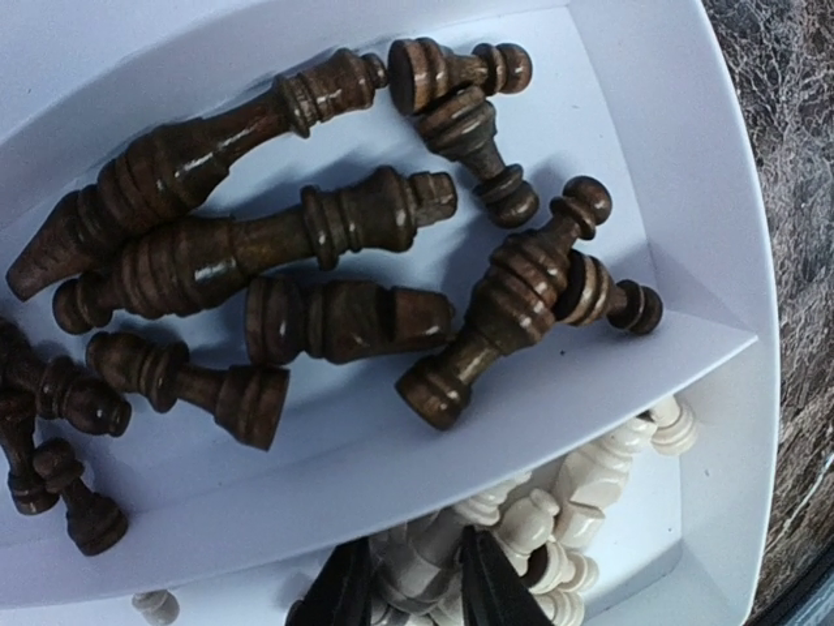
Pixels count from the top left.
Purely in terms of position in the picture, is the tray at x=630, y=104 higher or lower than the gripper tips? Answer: higher
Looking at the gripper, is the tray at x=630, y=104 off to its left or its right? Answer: right
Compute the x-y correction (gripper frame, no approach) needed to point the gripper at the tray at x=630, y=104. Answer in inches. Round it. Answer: right 2 inches and up 4 inches
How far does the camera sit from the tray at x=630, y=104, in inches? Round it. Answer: 3 inches
